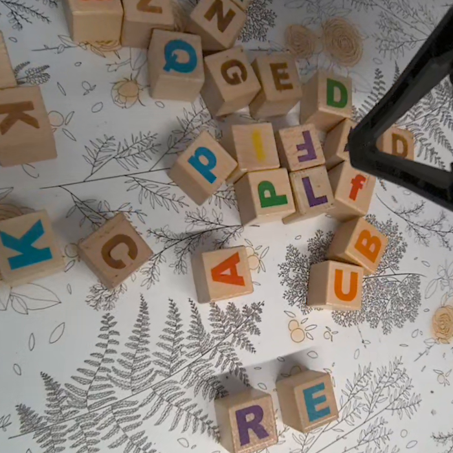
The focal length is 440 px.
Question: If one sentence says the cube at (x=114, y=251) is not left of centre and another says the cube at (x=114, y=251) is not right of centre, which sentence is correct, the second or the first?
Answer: The second

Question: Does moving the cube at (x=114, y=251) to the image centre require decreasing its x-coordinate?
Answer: No

